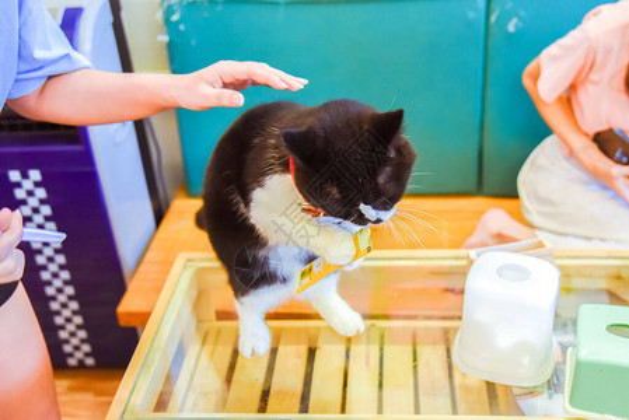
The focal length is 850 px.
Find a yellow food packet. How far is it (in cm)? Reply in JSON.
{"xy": [328, 268], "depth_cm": 102.4}
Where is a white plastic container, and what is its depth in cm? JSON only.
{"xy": [509, 319], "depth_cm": 103.8}
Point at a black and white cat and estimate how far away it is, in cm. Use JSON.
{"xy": [280, 189], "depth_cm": 100.3}
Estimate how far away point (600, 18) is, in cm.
120.6
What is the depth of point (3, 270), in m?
0.89
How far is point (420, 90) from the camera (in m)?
1.11
